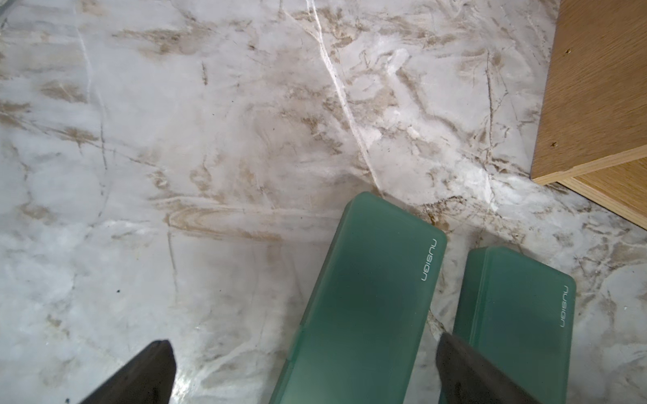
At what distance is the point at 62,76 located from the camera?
0.558 feet

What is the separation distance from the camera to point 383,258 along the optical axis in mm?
174

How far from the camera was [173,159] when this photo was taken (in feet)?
0.586

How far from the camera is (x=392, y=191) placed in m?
0.214

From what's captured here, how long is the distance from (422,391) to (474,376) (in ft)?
0.458

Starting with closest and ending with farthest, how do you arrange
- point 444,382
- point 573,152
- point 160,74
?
point 444,382
point 160,74
point 573,152

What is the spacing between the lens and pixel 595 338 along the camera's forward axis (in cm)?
23.3

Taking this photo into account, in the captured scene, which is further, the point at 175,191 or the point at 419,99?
the point at 419,99

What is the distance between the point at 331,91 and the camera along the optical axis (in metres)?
0.217

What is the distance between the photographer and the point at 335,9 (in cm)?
23.1

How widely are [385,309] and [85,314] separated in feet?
0.577

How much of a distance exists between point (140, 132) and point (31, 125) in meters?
0.063

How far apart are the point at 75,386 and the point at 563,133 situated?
376 millimetres

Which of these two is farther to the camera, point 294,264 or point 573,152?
point 573,152

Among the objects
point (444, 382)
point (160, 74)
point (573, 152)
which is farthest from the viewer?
point (573, 152)

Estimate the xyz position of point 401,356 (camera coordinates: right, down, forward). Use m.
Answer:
(0.045, 0.084, 0.165)

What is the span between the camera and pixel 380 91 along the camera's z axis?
0.227 meters

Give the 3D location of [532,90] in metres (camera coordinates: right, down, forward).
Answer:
(0.194, -0.098, 0.267)

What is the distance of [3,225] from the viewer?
14.9 cm

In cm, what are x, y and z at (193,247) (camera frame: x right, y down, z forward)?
(-8.4, 2.7, 17.2)

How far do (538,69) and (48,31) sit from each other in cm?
40.5

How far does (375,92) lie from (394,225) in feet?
0.355

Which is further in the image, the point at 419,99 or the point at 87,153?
the point at 419,99
